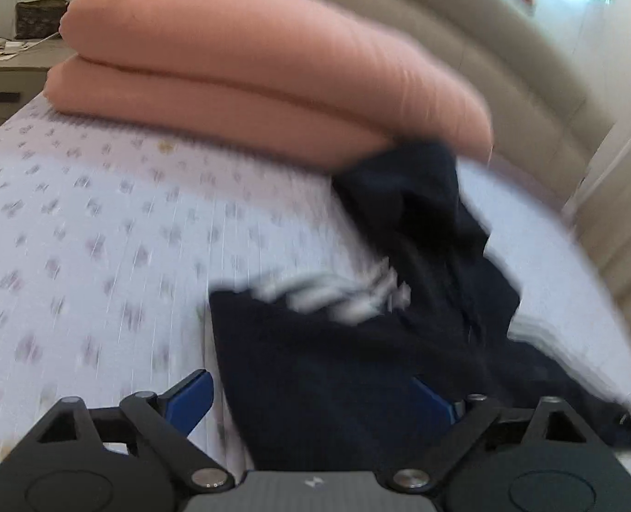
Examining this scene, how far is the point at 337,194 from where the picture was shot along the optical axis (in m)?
0.428

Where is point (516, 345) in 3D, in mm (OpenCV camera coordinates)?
(240, 101, 352)

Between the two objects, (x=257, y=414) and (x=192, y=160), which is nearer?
(x=257, y=414)

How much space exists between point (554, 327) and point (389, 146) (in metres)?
0.399

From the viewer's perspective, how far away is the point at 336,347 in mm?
233

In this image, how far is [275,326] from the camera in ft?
0.734

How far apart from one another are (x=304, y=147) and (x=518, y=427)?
0.384 meters

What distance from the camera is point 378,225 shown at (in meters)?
0.355

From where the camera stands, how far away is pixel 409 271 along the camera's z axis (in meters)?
0.326

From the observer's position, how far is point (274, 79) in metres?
0.346

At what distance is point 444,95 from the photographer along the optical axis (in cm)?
40.4

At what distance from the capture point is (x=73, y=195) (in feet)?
0.800

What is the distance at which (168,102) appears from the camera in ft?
1.120

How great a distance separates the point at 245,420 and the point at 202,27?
1.171ft

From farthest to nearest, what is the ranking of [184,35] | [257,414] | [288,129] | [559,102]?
[559,102]
[288,129]
[184,35]
[257,414]

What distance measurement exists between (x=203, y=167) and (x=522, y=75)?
45.10 inches

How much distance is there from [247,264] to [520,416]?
234mm

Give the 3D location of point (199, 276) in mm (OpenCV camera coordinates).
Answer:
(-86, 14, 248)

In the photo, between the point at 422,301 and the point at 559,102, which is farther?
the point at 559,102

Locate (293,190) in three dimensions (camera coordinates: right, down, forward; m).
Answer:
(-0.025, -0.076, 0.391)

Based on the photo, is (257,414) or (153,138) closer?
(257,414)

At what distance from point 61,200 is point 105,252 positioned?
7.7cm

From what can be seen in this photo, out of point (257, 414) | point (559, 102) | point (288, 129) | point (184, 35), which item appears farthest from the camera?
point (559, 102)
